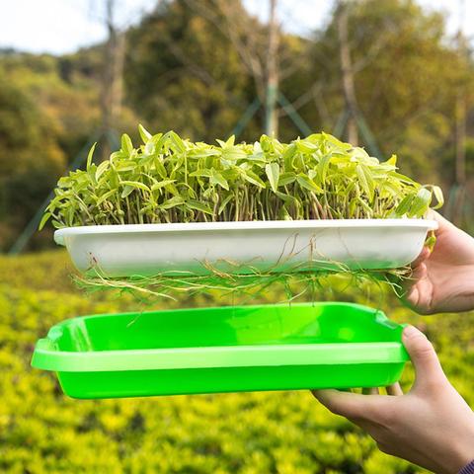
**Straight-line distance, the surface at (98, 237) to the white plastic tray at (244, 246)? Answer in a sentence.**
That's roughly 0.12 m.

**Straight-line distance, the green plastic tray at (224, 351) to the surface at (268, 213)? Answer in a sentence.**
That's roughly 0.14 m.

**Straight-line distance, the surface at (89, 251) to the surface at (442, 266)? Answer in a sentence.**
That's roughly 0.41 m.

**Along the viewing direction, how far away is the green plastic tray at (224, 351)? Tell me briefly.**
Somewhere near 0.79 m.

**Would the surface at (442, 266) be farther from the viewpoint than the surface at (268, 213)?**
yes

